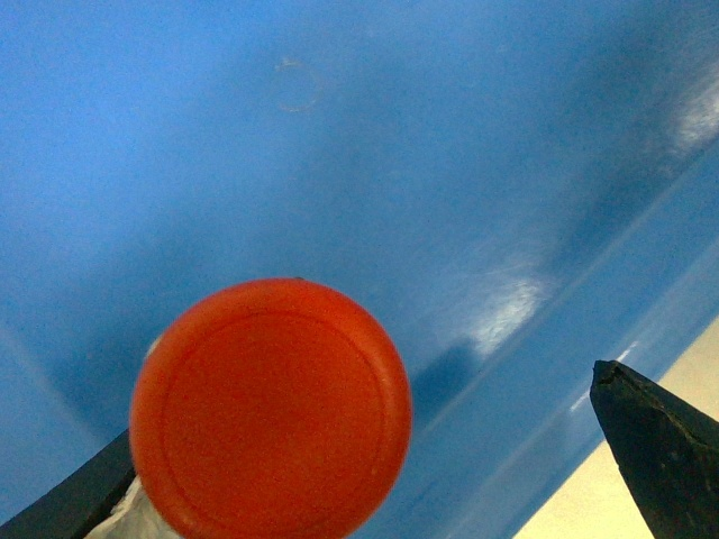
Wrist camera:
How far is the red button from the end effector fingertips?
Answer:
46 mm
